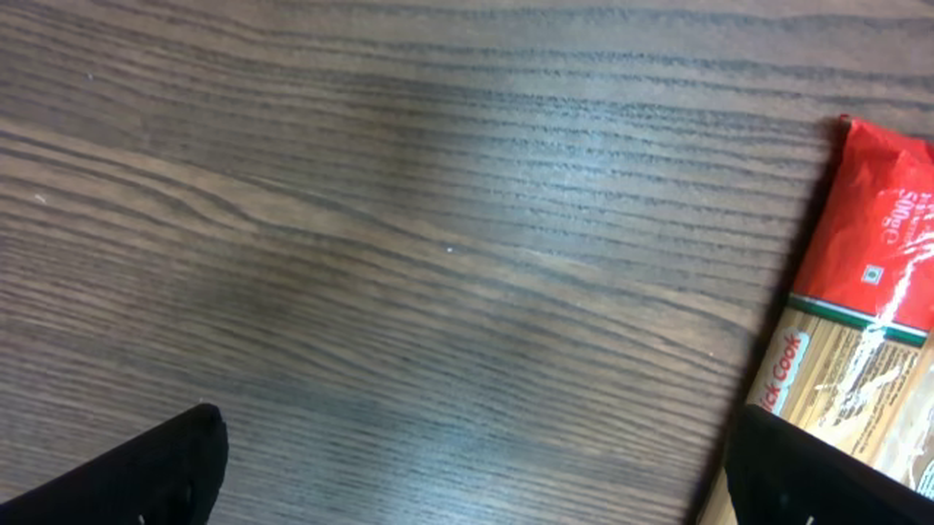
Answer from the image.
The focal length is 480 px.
lateral move to align with the packet	133 mm right.
the packet approach depth from the jaw tips	61 mm.
